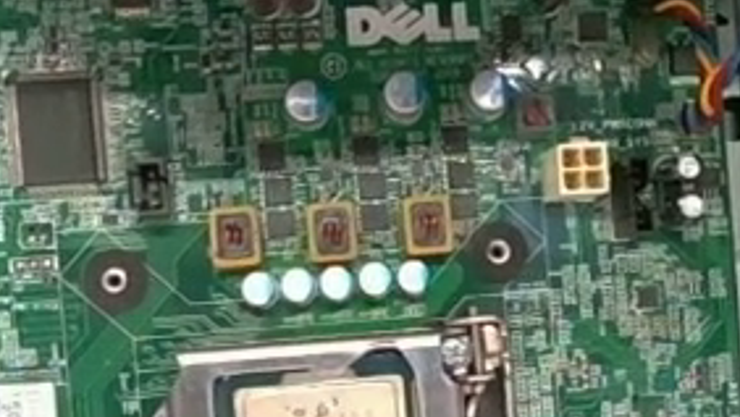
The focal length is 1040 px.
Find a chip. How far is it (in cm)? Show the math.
Location: (56, 119)
Edge pixels: (54, 74), (60, 184)
Size in pixels = √((60 - 54)² + (184 - 74)²) = 110 px
Actual size ≈ 2.1 cm
Distance from the camera = focal length × actual size / size in pixels = 1040 × 2.1 / 110 = 19.9 cm
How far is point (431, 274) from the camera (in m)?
0.208
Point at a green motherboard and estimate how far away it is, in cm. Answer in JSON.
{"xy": [224, 158], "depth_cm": 20.3}
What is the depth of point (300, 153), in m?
0.205
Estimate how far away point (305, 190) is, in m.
0.205
